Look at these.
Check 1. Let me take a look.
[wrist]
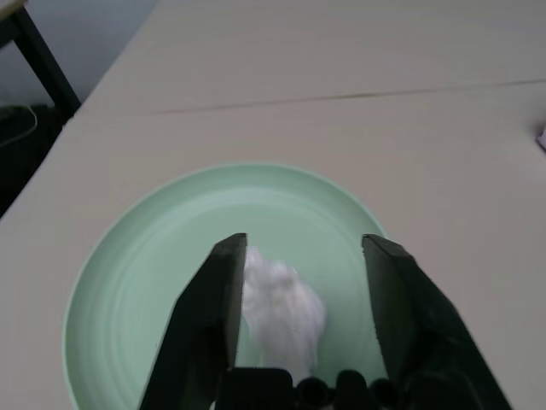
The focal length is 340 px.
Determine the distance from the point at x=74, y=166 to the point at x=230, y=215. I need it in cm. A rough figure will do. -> 20 cm.
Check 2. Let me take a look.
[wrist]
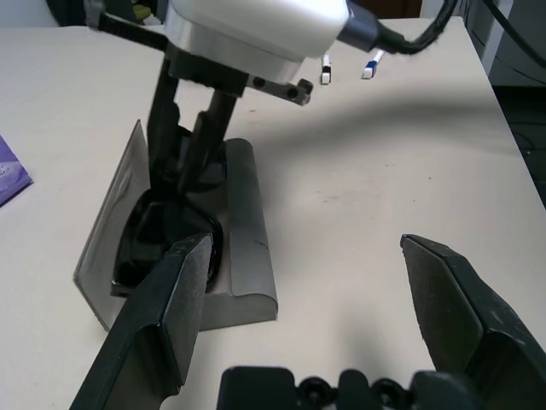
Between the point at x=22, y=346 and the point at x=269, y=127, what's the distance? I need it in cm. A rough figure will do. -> 26 cm.
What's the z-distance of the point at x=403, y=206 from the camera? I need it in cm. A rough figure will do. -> 23 cm.
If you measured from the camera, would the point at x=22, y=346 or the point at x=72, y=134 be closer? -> The point at x=22, y=346.
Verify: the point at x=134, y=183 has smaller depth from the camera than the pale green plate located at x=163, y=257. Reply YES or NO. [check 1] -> NO.
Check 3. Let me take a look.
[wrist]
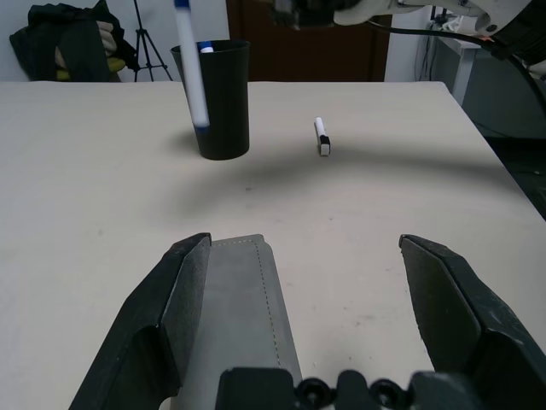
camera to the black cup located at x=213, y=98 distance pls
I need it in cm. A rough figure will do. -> 34 cm.
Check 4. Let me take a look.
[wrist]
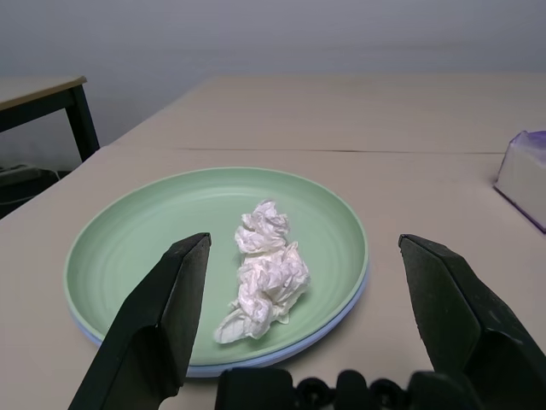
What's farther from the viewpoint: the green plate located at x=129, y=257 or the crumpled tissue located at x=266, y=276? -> The green plate.
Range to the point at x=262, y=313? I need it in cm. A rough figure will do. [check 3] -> 17 cm.
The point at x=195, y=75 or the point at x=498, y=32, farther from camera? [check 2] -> The point at x=498, y=32.
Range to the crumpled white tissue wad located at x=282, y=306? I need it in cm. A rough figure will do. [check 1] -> 18 cm.
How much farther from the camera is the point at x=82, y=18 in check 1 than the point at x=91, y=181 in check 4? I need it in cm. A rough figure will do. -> 93 cm.
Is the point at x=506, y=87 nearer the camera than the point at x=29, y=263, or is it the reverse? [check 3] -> The point at x=29, y=263.
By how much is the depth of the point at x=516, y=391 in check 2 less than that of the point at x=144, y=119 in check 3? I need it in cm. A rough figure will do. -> 46 cm.
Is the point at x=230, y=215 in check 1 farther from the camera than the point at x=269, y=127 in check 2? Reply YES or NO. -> NO.
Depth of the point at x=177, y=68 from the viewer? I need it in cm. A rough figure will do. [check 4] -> 136 cm.
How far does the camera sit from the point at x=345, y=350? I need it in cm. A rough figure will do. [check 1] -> 18 cm.
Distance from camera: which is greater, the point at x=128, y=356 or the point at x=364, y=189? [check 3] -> The point at x=364, y=189.
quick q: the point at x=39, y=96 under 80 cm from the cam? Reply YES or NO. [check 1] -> NO.
